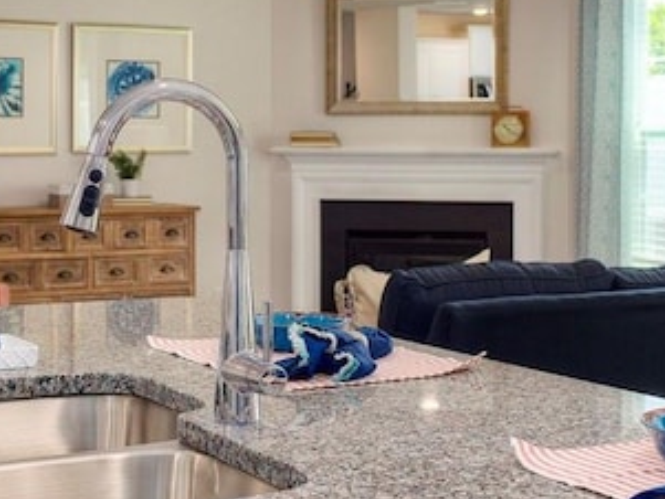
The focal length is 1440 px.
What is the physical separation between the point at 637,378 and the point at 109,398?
2.35 m

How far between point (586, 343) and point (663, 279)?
47cm

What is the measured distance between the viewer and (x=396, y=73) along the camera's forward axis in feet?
26.8

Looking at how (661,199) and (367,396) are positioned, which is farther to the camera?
(661,199)

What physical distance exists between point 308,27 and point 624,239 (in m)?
2.15

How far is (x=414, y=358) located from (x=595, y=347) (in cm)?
191

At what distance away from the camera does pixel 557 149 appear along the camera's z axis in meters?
7.94

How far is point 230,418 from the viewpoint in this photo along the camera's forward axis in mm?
1816

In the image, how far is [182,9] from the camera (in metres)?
7.95

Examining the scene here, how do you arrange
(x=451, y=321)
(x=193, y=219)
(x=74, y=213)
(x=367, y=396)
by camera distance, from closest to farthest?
(x=74, y=213)
(x=367, y=396)
(x=451, y=321)
(x=193, y=219)

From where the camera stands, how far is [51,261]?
280 inches

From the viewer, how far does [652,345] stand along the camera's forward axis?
14.0ft

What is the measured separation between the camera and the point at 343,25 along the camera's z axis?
8.18 m

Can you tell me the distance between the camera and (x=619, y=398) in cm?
203

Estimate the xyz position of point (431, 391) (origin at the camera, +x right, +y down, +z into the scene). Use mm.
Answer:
(143, 204, 2070)

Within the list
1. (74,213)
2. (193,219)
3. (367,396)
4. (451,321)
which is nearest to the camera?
(74,213)

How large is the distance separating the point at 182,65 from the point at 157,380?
19.6ft

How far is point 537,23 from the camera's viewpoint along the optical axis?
8.03m

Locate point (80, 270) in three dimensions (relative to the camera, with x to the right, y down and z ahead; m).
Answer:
(-1.26, 0.10, 7.20)

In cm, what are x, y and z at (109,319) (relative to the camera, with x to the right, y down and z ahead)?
(-44, 14, 284)

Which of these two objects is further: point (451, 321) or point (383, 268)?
point (383, 268)

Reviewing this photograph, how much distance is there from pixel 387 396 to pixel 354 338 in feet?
0.61

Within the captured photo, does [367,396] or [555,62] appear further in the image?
[555,62]
